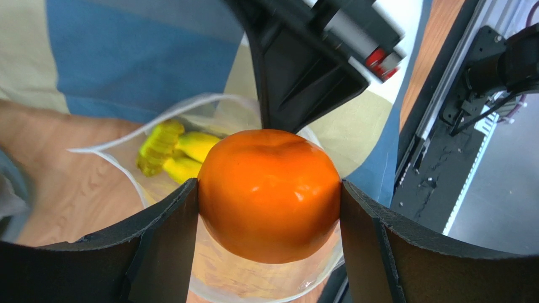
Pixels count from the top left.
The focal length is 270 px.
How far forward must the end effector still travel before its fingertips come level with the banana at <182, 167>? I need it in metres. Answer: The axial distance from the jaws to the banana at <182, 167> is 0.097 metres.
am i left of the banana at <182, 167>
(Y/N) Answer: N.
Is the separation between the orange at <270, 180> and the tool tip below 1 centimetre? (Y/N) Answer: N.
